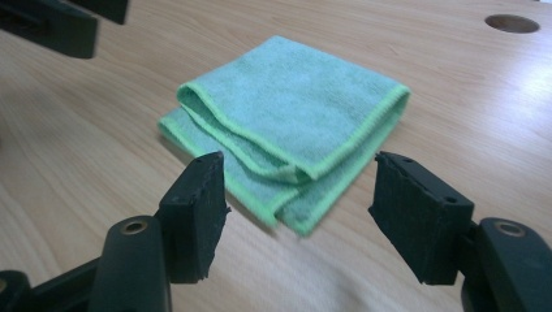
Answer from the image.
Prompt: The cloth seen at (293, 117) — depth?
Response: It's 6.9 in away.

Prompt: When you look at this picture and think about how far things are from the camera, which would you say is nearer, the spot at pixel (162, 18) or the spot at pixel (350, 237)?
Response: The spot at pixel (350, 237), it seems.

Prompt: Answer this for the image: the spot at pixel (184, 60) closer to the camera than the spot at pixel (340, 111)?
Response: Nope

Prompt: The spot at pixel (414, 104) is it farther from camera than the spot at pixel (115, 25)?
Response: Nope

Prompt: What's the straight distance from the cloth seen at (293, 117) over to the spot at pixel (115, 25)?
Response: Straight line: 12.0 in.

Prompt: The spot at pixel (314, 187) closer than 15 in to the lens?
Response: Yep

Prompt: How far is the spot at pixel (162, 18) from the spot at pixel (350, 237)?
Response: They're about 13.8 in apart.

